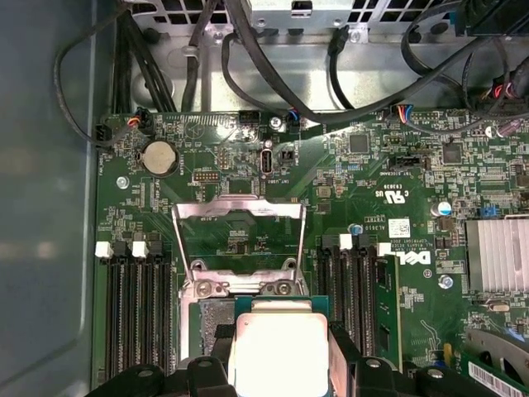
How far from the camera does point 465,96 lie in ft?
0.650

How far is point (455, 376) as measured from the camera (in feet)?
0.324

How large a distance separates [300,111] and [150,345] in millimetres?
159

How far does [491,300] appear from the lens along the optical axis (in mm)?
192

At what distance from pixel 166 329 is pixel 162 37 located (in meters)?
0.193

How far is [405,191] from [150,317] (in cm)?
17.1

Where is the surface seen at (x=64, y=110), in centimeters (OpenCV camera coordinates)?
(-10.1, -4.7, 16.6)

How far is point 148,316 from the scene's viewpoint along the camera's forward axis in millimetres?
191

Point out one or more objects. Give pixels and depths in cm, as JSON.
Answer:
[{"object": "cover", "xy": [240, 204], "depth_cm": 19.8}, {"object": "green board", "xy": [249, 165], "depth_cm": 20.3}, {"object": "cpu", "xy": [277, 356], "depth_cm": 14.9}]

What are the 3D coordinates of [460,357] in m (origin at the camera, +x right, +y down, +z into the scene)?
(0.105, 0.083, 0.172)

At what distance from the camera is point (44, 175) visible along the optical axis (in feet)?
0.515

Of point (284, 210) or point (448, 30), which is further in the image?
point (448, 30)

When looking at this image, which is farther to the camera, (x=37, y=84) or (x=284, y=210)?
(x=284, y=210)

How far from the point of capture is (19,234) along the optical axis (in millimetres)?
140

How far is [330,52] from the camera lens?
0.217 meters

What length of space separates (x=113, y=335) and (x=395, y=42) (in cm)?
26.3

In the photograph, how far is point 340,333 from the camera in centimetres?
13.7

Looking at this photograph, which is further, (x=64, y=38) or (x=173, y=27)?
(x=173, y=27)
